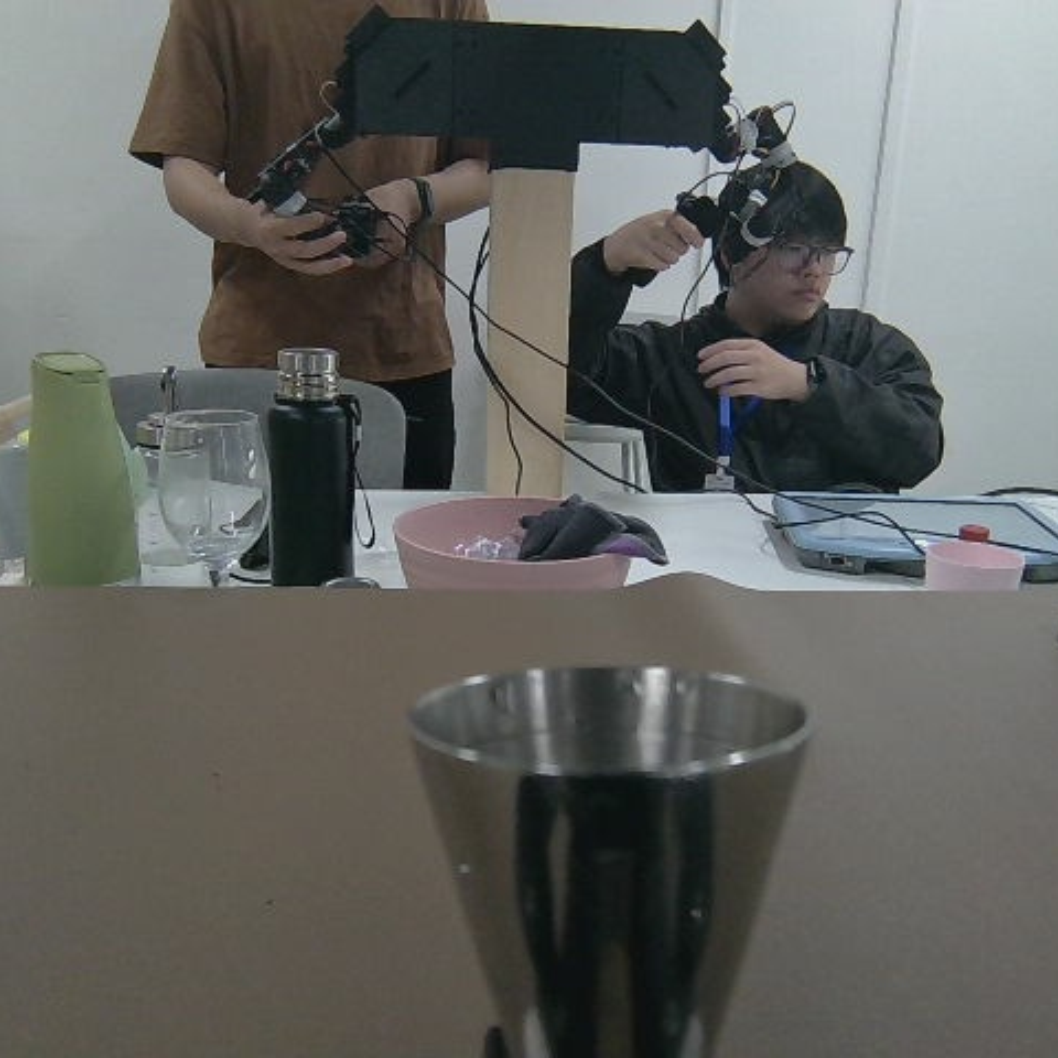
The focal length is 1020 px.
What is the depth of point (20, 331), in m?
2.421
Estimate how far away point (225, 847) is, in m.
0.373
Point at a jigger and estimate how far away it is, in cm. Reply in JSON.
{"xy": [607, 803], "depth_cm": 14.5}
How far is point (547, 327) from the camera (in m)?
1.207
